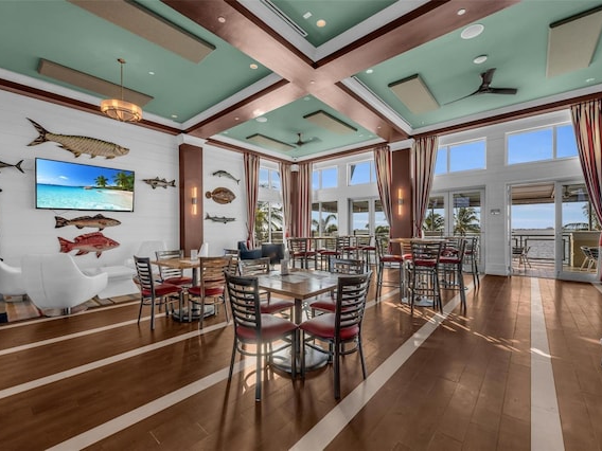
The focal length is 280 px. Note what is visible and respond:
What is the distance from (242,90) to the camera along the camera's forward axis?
544 cm

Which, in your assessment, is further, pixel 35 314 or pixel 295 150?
pixel 295 150

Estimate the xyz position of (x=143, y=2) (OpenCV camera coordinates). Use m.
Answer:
(-1.84, -2.61, 3.29)

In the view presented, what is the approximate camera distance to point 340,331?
2.24 metres

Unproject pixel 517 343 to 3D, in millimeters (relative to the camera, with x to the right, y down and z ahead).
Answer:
(2349, 1280, 3073)

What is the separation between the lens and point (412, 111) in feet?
20.6

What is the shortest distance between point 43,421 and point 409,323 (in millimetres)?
3644

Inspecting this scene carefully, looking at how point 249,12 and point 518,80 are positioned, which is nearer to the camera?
point 249,12

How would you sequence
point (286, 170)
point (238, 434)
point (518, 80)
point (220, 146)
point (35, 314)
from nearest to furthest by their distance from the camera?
point (238, 434), point (35, 314), point (518, 80), point (220, 146), point (286, 170)

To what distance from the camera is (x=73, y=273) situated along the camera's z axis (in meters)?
3.86

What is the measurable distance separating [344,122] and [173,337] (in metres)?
5.93

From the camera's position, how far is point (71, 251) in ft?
18.7

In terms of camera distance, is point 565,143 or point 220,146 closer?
point 565,143

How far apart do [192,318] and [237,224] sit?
534cm

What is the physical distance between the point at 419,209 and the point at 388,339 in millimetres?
5236

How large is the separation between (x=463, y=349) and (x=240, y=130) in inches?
274

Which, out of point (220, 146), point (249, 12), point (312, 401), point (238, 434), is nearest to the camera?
point (238, 434)

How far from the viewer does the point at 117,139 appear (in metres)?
6.29

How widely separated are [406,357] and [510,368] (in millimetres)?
875

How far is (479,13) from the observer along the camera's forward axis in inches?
124

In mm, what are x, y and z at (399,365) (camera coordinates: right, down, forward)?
(908, 1301, 2624)

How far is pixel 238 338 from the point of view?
90.7 inches

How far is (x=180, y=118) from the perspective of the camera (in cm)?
678
